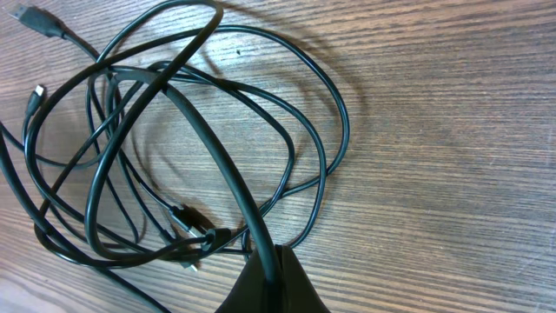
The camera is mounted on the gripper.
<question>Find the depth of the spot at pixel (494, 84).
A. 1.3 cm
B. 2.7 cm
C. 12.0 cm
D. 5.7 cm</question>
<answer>C</answer>
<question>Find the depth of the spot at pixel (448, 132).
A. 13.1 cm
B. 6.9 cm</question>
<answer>A</answer>
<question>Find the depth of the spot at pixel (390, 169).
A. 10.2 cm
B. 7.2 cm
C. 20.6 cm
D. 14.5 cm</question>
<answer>D</answer>
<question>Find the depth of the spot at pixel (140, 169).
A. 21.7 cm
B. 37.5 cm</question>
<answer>A</answer>
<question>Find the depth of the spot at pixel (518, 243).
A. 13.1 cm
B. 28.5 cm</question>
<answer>A</answer>
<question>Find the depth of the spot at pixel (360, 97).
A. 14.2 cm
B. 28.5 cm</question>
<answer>A</answer>
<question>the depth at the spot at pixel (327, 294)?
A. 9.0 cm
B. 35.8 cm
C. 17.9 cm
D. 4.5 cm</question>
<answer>C</answer>
